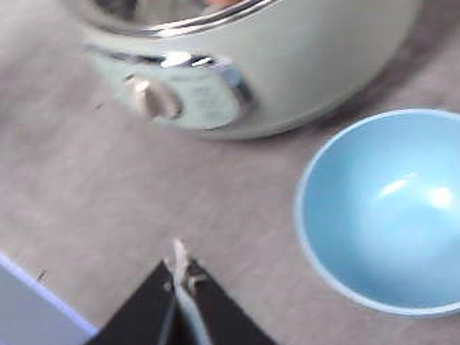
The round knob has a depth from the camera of 39.7 centimeters.
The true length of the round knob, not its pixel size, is 3.9 centimeters.
